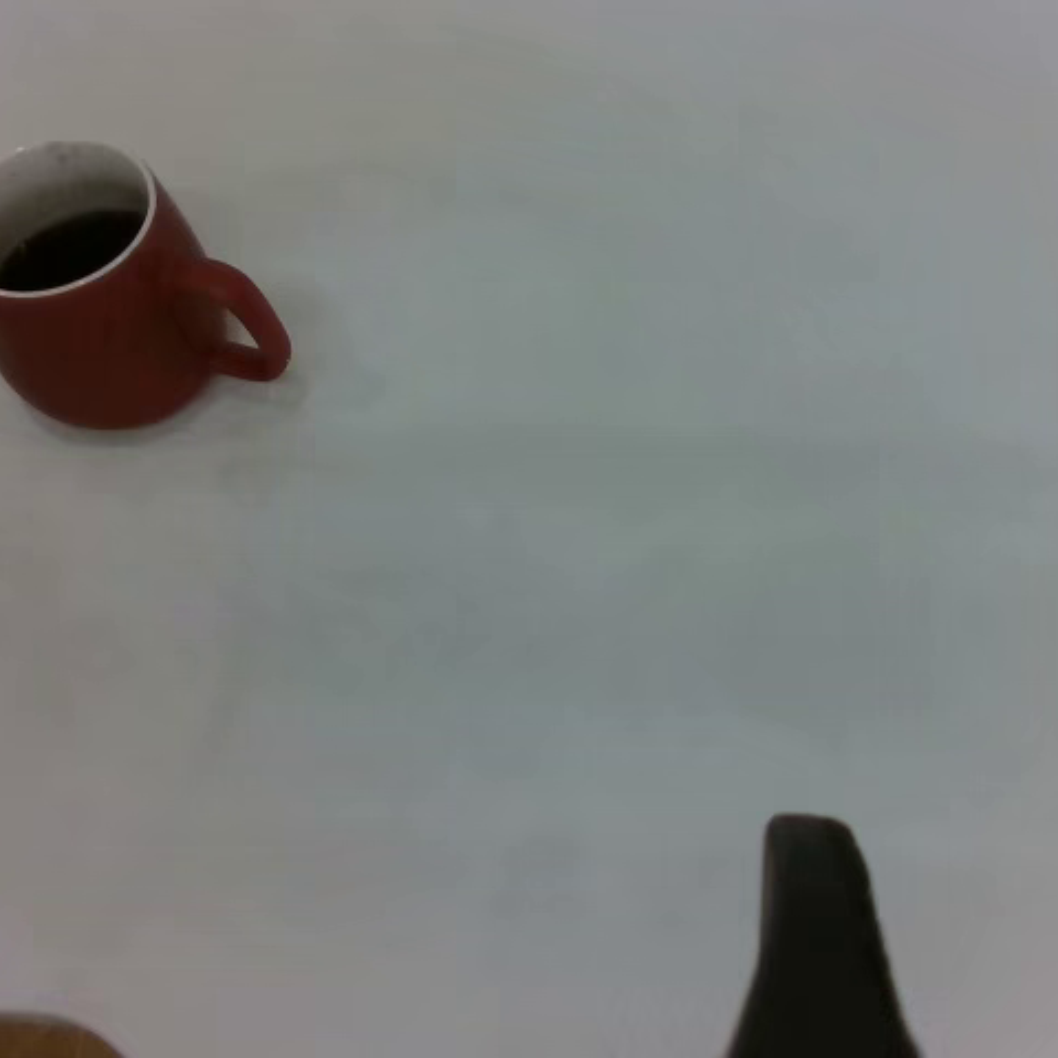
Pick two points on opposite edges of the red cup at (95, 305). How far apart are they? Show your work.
True size: about 9.7 cm
Edges: (9, 385), (186, 222)
Apparent size = sqrt((186 - 9)^2 + (385 - 222)^2) = 241 px
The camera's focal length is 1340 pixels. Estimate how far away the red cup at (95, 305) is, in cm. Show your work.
Distance = focal length * true size / apparent size = 1340 * 9.7 / 241 = 53.9 cm
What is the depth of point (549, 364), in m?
0.58
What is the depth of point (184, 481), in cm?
55.6
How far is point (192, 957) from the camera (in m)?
0.46
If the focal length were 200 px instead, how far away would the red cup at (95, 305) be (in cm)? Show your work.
Distance = focal length * true size / apparent size = 200 * 9.7 / 241 = 8.0 cm
